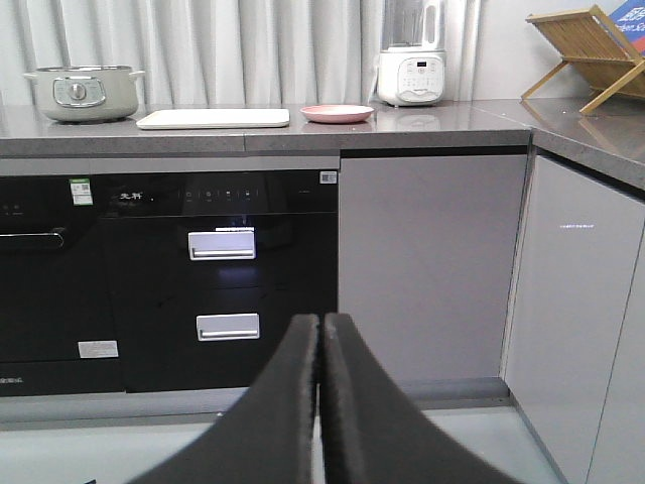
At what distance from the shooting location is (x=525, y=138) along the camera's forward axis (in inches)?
46.82

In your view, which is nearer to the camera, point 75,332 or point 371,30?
point 75,332

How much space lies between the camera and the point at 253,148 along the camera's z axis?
116.7cm

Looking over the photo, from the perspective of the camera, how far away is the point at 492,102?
1704mm

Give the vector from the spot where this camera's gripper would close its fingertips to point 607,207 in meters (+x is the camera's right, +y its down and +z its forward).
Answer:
(0.518, -0.066, 0.801)

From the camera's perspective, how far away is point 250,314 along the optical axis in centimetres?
133.8

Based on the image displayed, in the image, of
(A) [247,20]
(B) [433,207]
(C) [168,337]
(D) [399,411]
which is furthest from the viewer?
(A) [247,20]

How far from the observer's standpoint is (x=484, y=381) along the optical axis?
146.7cm

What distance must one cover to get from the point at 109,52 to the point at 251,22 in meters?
0.485

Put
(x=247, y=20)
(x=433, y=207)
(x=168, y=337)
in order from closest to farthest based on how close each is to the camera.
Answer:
(x=433, y=207) < (x=168, y=337) < (x=247, y=20)

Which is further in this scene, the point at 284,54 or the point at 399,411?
the point at 284,54

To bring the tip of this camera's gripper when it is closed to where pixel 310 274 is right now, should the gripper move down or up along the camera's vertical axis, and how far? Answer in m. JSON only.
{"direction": "down", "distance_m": 0.095}

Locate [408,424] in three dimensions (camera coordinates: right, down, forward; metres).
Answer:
(0.012, 0.029, 0.073)

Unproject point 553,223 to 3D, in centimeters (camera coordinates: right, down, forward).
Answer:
(51.2, -0.8, 111.9)

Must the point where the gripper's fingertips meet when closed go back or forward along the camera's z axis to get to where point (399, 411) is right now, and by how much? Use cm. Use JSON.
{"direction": "back", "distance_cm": 4.3}

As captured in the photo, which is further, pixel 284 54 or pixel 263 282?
pixel 284 54

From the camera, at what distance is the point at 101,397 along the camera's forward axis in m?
1.403

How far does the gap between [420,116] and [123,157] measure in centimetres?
79.1

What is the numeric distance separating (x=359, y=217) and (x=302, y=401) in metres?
1.175

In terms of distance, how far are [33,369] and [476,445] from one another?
1200 mm

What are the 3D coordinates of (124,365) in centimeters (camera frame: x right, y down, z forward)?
(-54.0, 37.7, 136.9)

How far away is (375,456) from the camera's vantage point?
0.064 m

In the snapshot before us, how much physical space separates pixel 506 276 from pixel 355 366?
1.337 m

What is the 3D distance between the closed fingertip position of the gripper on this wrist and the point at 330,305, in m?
1.235

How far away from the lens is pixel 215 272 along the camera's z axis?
1.289m

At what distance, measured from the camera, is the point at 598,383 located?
0.970 m

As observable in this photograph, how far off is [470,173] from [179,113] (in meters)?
0.797
